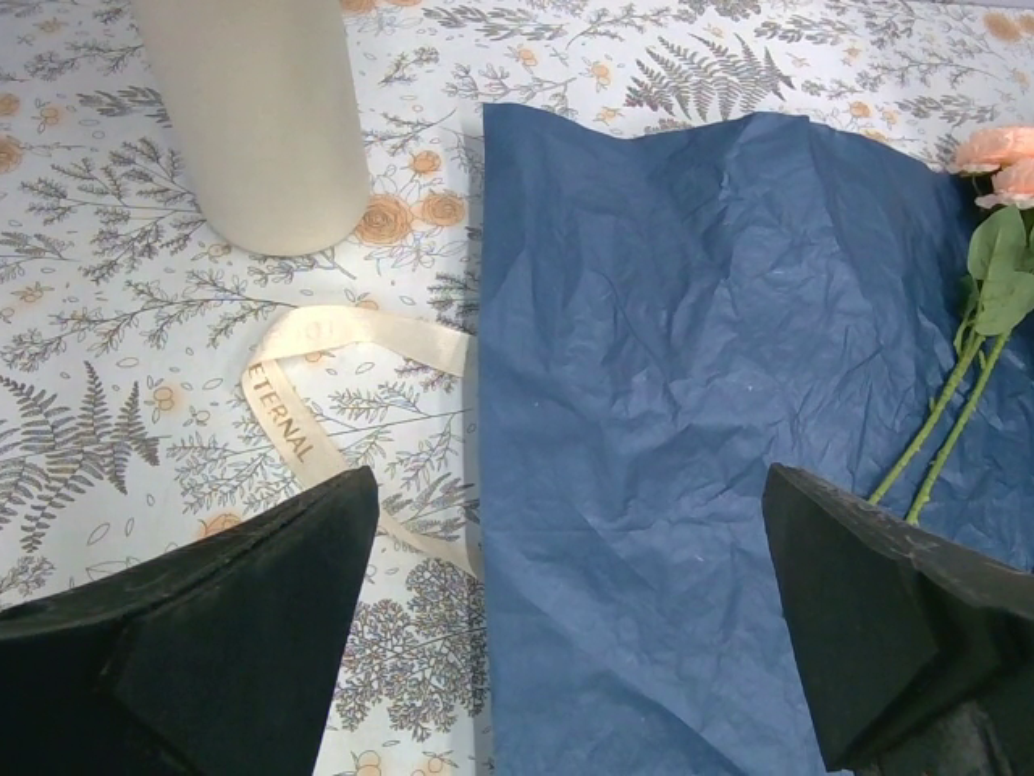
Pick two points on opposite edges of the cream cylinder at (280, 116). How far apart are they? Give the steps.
Real span ≈ 8.7 cm
Endpoints: (177, 133), (355, 104)
Span in the image = √((355 − 177)² + (133 − 104)²) = 180 px
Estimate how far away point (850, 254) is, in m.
0.450
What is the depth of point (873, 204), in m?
0.474
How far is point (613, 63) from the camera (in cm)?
53.9
